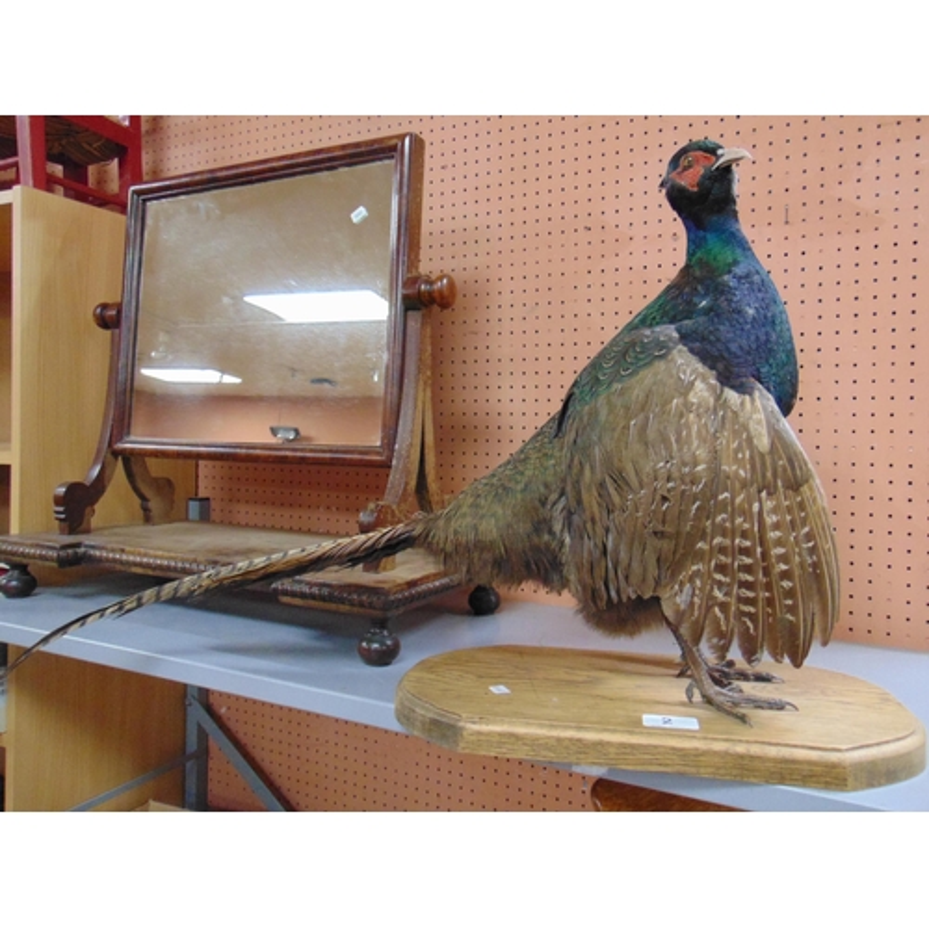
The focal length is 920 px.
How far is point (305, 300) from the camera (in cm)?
121.9
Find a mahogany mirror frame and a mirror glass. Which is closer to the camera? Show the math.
Mahogany mirror frame: at (396, 313), depth ≈ 112.5 cm
Mirror glass: at (266, 314), depth ≈ 124.4 cm
Compare the depths: 112.5 < 124.4
Closer: mahogany mirror frame
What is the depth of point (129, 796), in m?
1.471
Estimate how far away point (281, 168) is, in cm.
121.5
